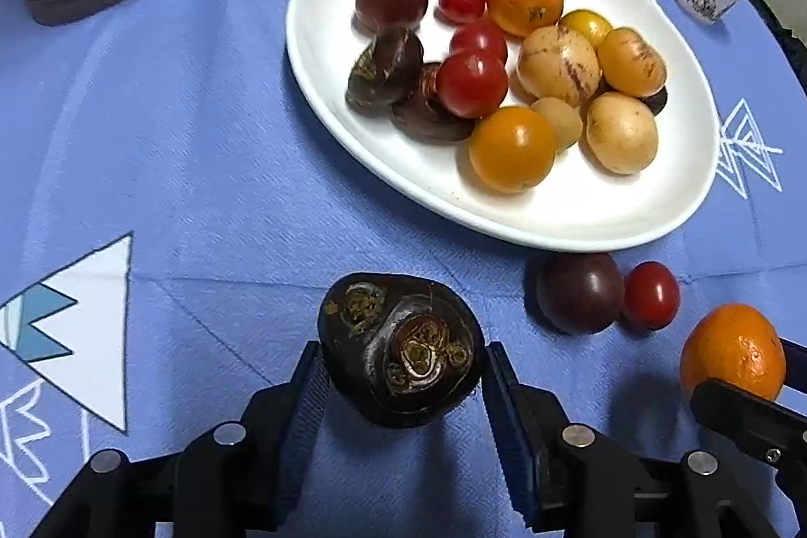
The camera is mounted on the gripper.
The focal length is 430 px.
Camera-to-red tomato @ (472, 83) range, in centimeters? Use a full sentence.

The red tomato @ (472, 83) has a depth from the camera of 16.1 cm.

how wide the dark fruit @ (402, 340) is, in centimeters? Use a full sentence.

The real-world width of the dark fruit @ (402, 340) is close to 4.4 cm.

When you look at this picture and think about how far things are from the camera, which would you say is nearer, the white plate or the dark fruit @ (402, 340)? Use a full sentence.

Between the white plate and the dark fruit @ (402, 340), the one more in the foreground is the dark fruit.

